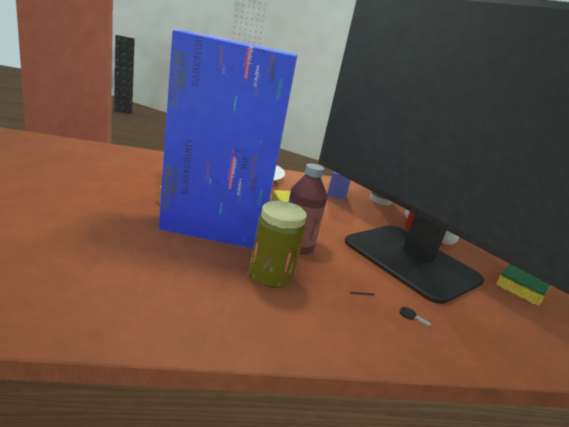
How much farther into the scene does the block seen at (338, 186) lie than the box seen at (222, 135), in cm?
35.6 centimeters.

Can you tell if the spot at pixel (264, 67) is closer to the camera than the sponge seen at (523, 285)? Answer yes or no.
Yes.

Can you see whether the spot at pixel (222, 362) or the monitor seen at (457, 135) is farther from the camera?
The monitor seen at (457, 135).

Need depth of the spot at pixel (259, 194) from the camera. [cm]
64.3 centimeters.

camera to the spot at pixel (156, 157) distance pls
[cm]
99.4 centimeters.

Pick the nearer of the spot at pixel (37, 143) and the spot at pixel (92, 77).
The spot at pixel (37, 143).

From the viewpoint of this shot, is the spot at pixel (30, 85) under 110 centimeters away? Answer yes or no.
No.

